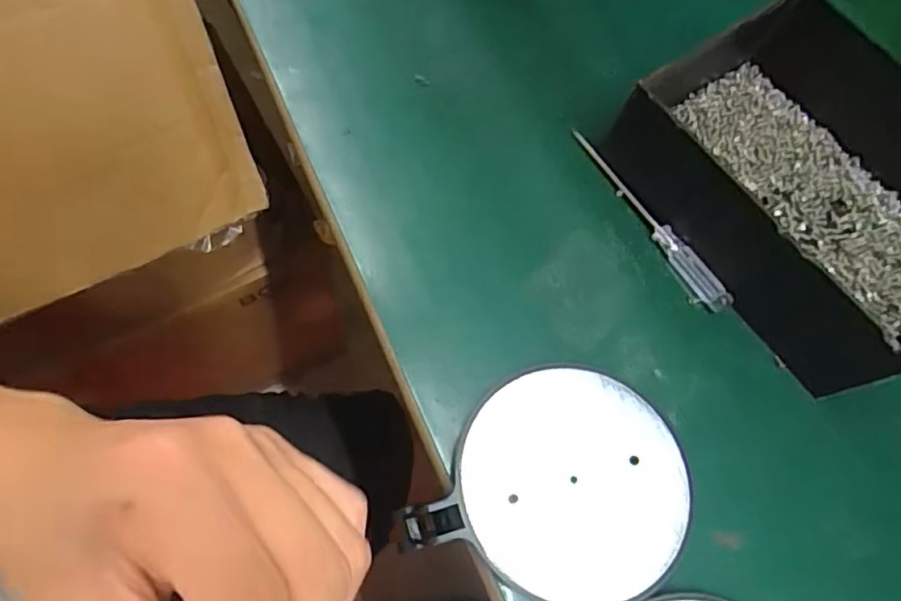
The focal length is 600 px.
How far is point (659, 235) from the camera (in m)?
0.301
